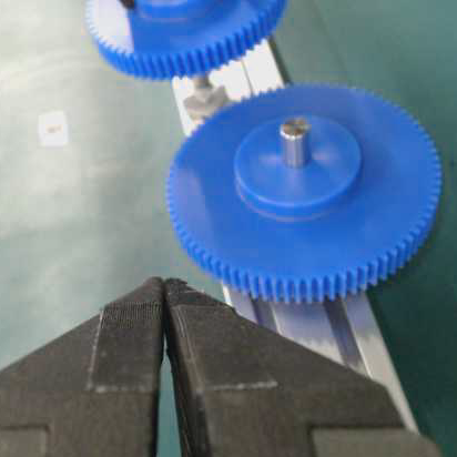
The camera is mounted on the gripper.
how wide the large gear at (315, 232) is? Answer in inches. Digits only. 5.0
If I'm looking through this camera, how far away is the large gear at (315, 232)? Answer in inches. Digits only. 13.0
